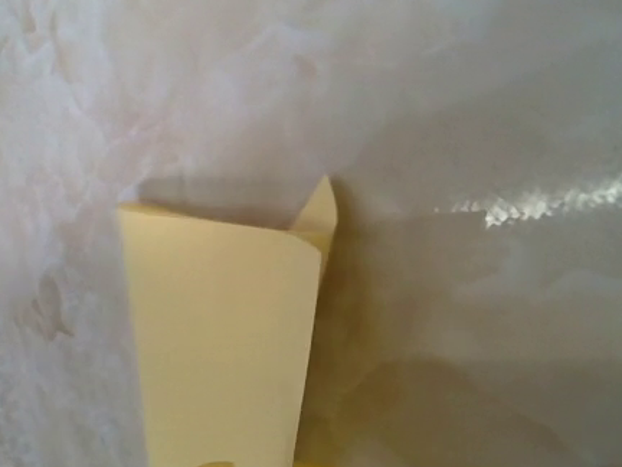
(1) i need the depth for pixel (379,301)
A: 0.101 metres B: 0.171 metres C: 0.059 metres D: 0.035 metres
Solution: A
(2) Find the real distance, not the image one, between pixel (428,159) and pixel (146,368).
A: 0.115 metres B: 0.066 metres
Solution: A
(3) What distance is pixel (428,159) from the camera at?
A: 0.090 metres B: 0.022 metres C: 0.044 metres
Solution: A
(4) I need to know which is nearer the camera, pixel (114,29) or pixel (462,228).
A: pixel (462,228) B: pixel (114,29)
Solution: A
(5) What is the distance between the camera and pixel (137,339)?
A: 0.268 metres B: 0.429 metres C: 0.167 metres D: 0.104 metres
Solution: C
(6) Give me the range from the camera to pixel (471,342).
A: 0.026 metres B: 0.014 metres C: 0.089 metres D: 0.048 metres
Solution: C
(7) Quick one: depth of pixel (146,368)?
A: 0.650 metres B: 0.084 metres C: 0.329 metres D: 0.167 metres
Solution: D
